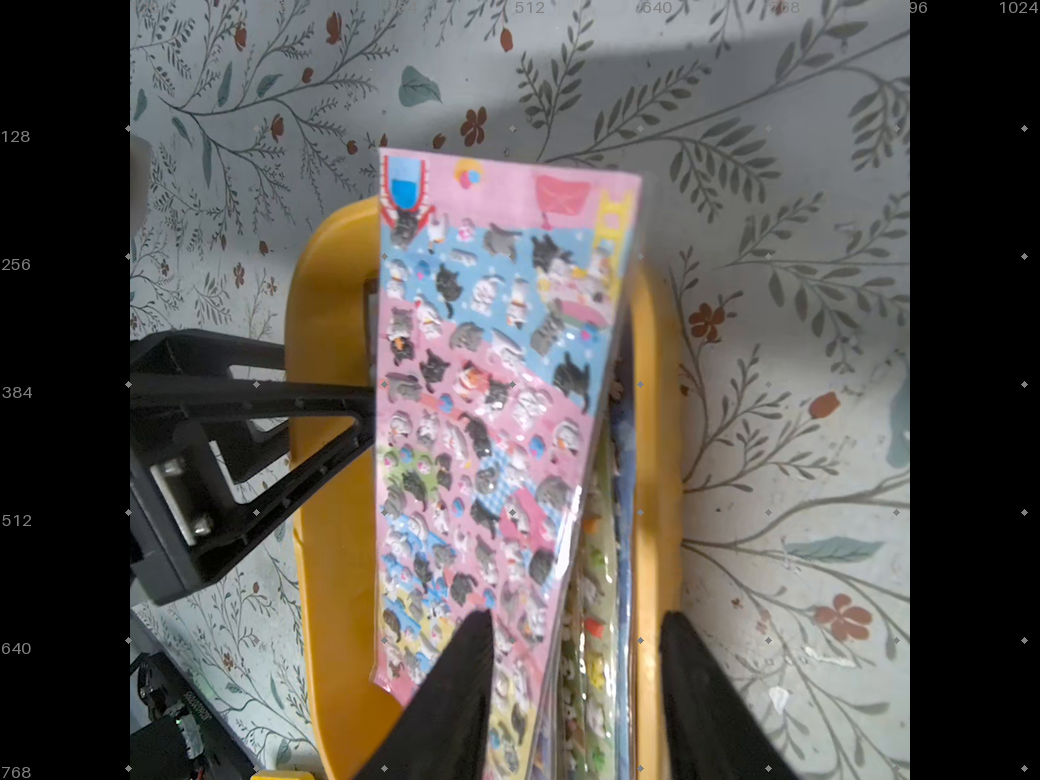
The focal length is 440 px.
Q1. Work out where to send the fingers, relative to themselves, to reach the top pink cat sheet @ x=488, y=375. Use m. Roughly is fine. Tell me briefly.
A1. 0.03m to the left, 0.03m up and 0.06m forward.

